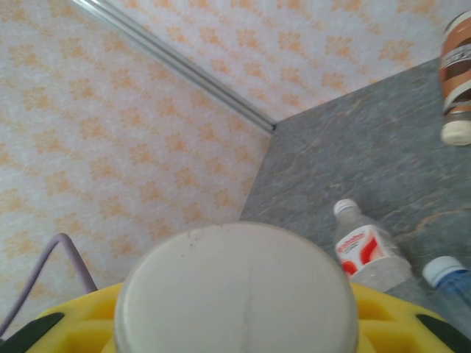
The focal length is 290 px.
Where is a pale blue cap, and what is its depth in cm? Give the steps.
Location: (445, 271)
Edges: (425, 279), (456, 260)
Size in the image = sqrt((456 - 425)^2 + (279 - 260)^2) = 36 px
True size ≈ 3.2 cm
Distance = focal length * true size / size in the image = 290 * 3.2 / 36 = 25.8 cm
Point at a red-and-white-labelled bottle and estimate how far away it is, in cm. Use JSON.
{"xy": [362, 251], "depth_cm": 31.4}
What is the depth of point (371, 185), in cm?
42.8
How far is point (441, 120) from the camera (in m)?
0.380
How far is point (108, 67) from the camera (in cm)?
68.4
